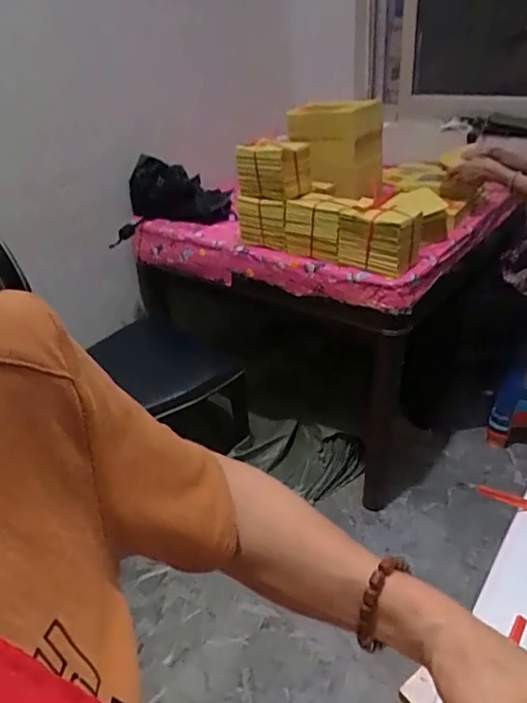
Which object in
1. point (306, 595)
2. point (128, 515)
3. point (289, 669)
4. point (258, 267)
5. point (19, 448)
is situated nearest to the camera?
point (19, 448)

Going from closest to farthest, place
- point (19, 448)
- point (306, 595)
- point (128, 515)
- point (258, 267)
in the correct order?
point (19, 448), point (128, 515), point (306, 595), point (258, 267)

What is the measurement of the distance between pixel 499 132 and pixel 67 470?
231.4cm

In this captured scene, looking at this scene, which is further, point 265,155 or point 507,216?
point 507,216

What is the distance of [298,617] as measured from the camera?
4.788ft

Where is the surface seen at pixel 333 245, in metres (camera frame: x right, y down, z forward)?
(0.180, -0.275, 1.402)

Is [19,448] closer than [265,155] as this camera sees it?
Yes

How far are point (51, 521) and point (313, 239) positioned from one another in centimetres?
129.1

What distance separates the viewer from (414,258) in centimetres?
134.3

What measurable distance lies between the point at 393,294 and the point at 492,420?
0.977 metres

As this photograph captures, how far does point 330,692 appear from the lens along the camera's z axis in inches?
50.73

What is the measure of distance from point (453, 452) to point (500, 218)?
843 millimetres

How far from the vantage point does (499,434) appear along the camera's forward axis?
2.034 m

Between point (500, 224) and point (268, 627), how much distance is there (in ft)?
4.678

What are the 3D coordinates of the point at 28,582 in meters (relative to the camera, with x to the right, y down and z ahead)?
(-0.081, 0.080, 0.188)

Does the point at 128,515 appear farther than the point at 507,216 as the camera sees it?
No

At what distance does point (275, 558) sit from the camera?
0.348 meters

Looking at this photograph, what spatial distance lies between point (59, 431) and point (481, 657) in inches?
8.71

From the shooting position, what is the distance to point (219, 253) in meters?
1.627

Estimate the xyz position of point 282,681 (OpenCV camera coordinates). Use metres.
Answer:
(0.047, 0.815, 1.338)

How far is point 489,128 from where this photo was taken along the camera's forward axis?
2060mm

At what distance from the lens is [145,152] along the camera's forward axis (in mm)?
1704

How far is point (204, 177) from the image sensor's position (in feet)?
5.625
